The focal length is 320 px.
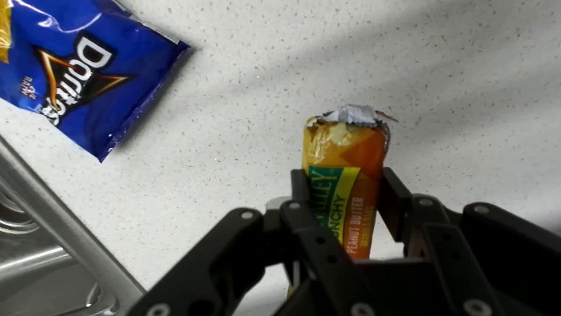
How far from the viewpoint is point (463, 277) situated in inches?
3.11

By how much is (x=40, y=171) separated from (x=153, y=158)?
11.7 cm

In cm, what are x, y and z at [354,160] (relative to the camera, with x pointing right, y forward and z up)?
(3.3, 14.8, -0.3)

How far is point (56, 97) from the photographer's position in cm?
24.6

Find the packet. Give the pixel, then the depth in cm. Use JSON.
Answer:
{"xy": [346, 184], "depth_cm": 15.3}

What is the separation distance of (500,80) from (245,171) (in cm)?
25.3

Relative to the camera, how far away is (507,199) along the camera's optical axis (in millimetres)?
359

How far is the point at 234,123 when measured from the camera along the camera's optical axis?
0.986 ft

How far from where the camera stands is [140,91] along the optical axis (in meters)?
0.264

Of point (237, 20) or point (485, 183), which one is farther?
point (485, 183)

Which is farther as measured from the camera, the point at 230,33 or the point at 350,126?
the point at 230,33

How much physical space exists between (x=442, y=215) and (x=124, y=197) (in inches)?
12.65

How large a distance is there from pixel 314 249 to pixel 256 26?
21.3 cm

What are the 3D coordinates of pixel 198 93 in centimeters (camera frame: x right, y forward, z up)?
(-7.5, 28.4, 5.4)

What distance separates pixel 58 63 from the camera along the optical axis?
23.4 cm

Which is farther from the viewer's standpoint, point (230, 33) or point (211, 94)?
point (211, 94)

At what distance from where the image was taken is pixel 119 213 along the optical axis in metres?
0.352

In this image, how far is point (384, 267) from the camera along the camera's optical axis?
9.2cm
